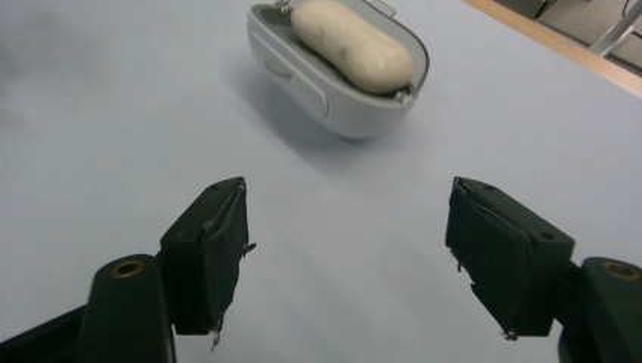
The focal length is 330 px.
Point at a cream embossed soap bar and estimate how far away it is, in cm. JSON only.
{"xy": [368, 56], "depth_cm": 19.2}
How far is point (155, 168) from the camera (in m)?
0.22
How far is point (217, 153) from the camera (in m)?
0.23
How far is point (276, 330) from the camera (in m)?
0.17
